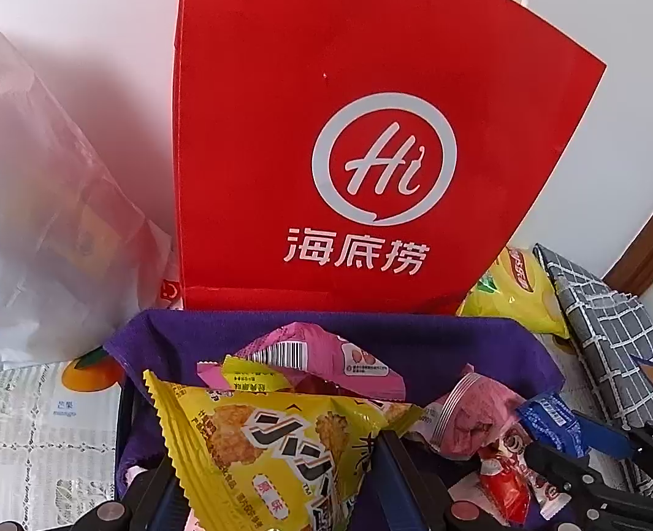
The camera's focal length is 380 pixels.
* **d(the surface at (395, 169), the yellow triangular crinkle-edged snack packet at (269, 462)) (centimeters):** 17.0
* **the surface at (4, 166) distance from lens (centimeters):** 12.2
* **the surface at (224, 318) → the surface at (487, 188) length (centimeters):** 19.3
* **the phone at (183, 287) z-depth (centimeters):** No phone in view.
